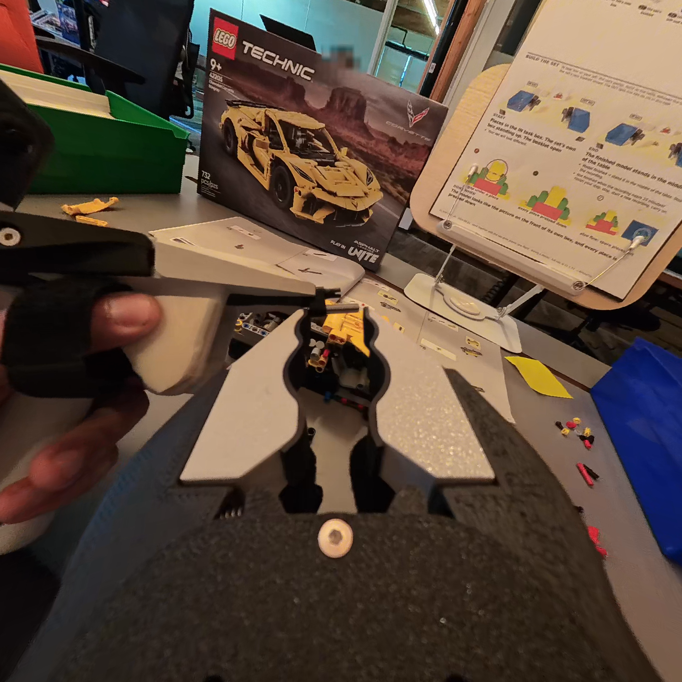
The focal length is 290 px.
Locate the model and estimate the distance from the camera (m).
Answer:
(343, 332), 0.244 m

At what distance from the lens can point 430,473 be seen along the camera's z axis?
6.4 cm

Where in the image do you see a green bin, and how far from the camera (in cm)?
(103,147), 39.7 cm

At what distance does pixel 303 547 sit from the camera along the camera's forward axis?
0.05m

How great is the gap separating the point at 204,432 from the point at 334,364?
184 mm

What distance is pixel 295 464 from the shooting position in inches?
2.86

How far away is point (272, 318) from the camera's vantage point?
29.1cm

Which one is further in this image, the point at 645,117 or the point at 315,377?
the point at 645,117

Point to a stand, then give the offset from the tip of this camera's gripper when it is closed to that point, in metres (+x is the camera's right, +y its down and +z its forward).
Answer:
(425, 186), offset (0.130, -0.222, 0.287)

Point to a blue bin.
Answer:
(645, 424)

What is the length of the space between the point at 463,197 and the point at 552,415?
0.33 meters

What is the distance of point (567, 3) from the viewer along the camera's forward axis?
0.37 m

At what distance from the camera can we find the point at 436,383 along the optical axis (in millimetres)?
89

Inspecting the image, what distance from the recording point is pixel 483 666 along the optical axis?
0.122 feet

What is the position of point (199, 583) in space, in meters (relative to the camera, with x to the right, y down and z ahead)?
(-0.022, 0.038, 0.044)

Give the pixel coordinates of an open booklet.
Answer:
[258,251]

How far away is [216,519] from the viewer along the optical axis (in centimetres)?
5.6

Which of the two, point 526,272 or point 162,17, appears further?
point 162,17

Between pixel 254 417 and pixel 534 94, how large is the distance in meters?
0.55

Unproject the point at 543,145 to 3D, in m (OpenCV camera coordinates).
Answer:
(0.277, -0.266, 0.391)

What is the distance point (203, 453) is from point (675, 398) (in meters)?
0.47

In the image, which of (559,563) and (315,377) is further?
(315,377)
